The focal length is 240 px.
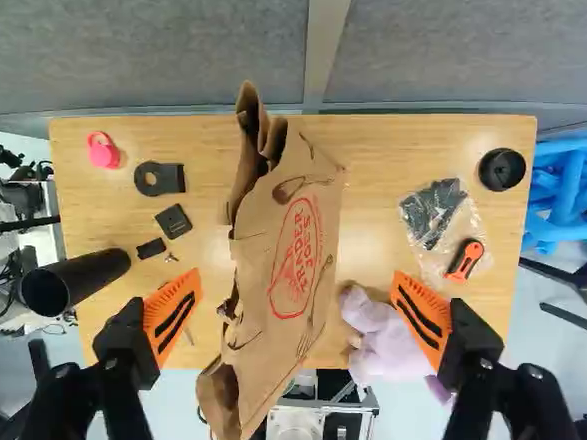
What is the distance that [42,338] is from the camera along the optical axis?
1356 millimetres

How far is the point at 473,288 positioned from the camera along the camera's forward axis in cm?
55.1

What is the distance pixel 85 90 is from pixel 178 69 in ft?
0.717

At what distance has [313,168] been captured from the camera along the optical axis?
0.283 meters

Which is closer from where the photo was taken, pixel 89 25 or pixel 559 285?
pixel 89 25

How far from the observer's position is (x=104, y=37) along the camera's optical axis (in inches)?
11.32

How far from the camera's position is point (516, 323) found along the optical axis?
1300 mm

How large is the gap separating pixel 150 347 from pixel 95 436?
225.5 centimetres

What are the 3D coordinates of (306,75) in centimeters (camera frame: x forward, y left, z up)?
(39.7, -2.0, 23.8)

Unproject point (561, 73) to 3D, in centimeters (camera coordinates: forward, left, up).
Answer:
(38.0, -44.8, 24.5)

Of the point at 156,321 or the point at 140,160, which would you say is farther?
the point at 140,160

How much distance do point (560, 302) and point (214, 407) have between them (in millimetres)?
1892

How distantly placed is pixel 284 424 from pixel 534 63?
111.0 centimetres

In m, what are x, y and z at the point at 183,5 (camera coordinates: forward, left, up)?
(0.241, 0.112, 0.217)

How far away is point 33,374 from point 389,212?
222.1cm

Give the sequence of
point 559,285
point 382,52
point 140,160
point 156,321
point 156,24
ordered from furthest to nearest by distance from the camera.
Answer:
1. point 559,285
2. point 140,160
3. point 382,52
4. point 156,24
5. point 156,321

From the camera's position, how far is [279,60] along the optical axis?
351mm

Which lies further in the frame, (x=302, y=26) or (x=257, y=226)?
(x=302, y=26)

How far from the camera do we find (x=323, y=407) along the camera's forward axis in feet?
2.593

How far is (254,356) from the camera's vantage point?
272 millimetres

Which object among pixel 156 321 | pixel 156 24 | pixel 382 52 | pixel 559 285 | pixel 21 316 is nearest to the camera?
pixel 156 321

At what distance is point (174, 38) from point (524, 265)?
152.3cm

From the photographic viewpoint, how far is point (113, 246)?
0.547m
